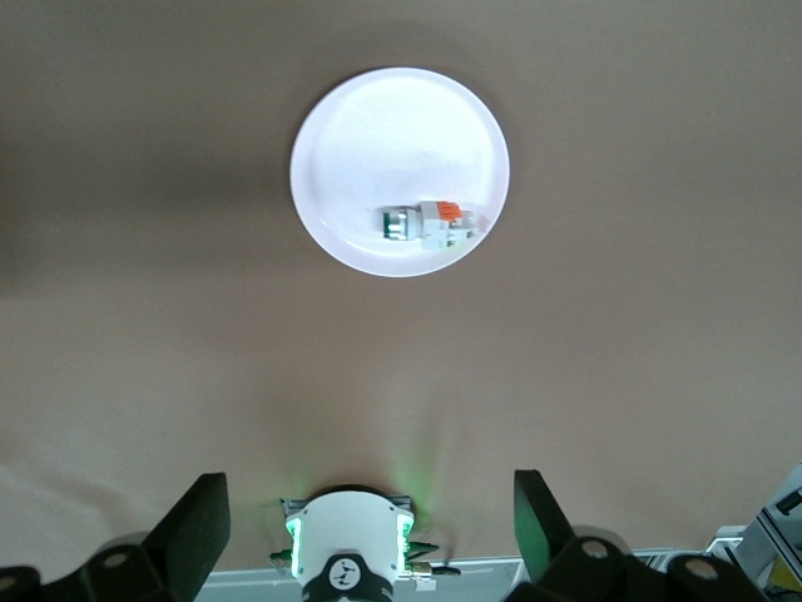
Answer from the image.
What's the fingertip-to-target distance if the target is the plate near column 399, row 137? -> roughly 30.9 cm
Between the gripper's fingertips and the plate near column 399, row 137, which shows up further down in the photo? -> the gripper's fingertips
